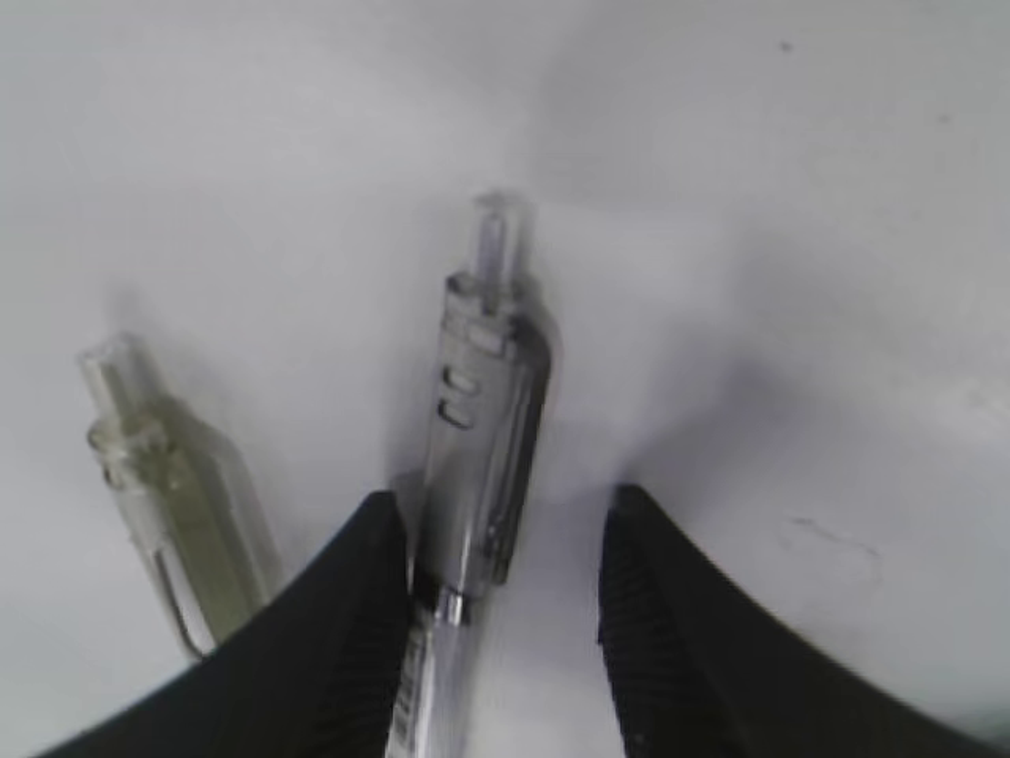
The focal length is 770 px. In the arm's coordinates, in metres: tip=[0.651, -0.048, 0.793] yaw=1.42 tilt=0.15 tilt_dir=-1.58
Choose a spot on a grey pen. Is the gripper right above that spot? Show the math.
Grey pen: pixel (480, 414)
Going straight down, the gripper lands at: (500, 511)
Gap right in the image ~ -0.001 m
Gap up in the image ~ 0.023 m
Image right, in the arm's axes = (cos(yaw), sin(yaw)) = (cos(1.42), sin(1.42)) = (0.150, 0.989)
Image up, in the arm's axes = (-sin(yaw), cos(yaw)) = (-0.989, 0.150)
Move = gap right * image right + gap up * image up = -0.001 * (0.150, 0.989) + 0.023 * (-0.989, 0.150) = (-0.023, 0.002) m
New position = tip + move = (0.651, -0.048) + (-0.023, 0.002) = (0.628, -0.046) m
Distance to move = sqrt((-0.023)**2 + 0.002**2) = 0.023 m
Lined up (within 0.02 m)? 0.023 >= 0.02, so no
